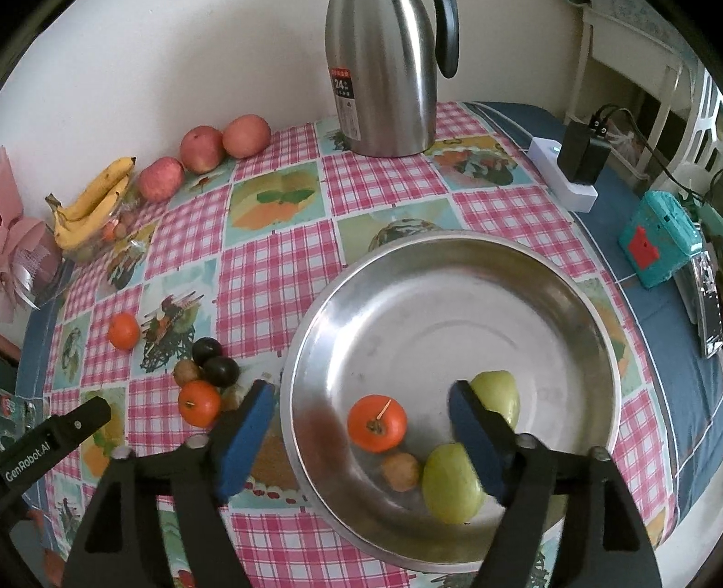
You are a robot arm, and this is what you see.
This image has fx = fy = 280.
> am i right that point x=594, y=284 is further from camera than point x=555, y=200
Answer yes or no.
No
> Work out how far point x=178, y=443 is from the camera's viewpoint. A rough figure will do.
About 176 millimeters
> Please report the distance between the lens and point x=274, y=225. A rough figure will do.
About 275 millimeters
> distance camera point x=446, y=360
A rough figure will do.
About 190 millimeters
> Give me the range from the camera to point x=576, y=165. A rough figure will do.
About 211 millimeters
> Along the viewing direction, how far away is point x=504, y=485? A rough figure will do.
About 55 millimeters
